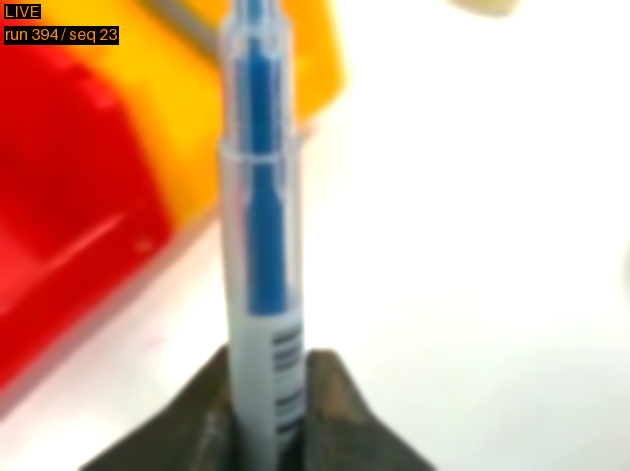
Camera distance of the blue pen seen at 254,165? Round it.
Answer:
9 centimeters
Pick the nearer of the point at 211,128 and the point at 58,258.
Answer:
the point at 58,258
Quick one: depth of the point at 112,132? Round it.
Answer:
29 centimeters
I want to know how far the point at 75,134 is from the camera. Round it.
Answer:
30 centimeters
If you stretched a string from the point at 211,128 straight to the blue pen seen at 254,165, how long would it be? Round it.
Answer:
24 centimeters
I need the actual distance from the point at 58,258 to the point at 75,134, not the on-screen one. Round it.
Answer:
5 centimeters
